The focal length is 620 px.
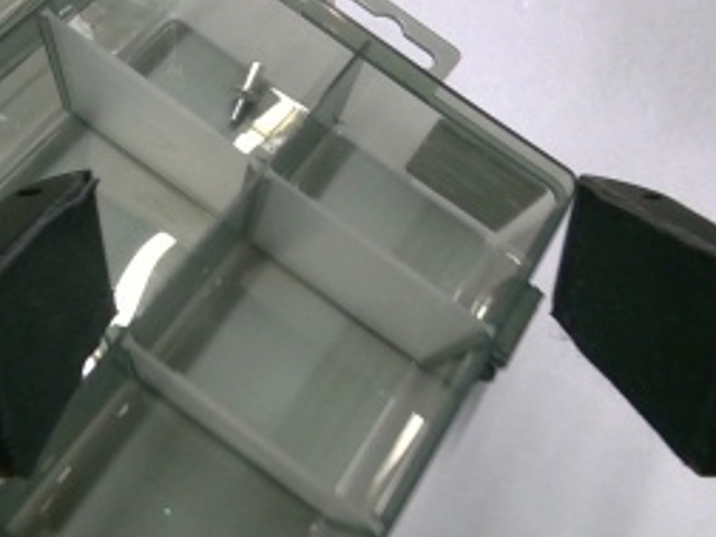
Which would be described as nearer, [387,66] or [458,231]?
[387,66]

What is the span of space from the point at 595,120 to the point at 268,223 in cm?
13.1

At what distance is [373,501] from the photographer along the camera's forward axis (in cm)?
16.0

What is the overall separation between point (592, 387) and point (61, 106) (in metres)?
0.175

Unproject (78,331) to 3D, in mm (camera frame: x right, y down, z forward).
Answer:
(-42, 9, 88)

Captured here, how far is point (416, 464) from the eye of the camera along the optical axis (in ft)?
0.421

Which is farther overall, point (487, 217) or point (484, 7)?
point (484, 7)

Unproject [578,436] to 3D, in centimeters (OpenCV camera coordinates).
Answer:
(6.2, 4.8, 18.2)

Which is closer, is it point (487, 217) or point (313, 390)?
point (313, 390)

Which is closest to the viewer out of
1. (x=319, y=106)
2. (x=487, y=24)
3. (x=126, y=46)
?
(x=319, y=106)

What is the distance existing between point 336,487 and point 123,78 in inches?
4.48

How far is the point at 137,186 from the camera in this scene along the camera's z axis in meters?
0.170

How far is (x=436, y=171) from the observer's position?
0.184 m

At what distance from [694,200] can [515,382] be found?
9.9 centimetres

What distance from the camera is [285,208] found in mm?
145

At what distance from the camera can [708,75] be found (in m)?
0.247

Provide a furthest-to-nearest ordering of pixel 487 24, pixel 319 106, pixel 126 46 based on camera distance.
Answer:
pixel 487 24 → pixel 126 46 → pixel 319 106

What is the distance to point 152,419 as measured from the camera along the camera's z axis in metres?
0.151

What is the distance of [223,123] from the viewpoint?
0.606ft

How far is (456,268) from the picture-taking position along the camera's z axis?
188mm

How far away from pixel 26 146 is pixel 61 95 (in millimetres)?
18

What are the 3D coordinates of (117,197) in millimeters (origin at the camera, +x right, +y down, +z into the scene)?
(-67, -20, 168)

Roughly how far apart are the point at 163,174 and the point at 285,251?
42 mm
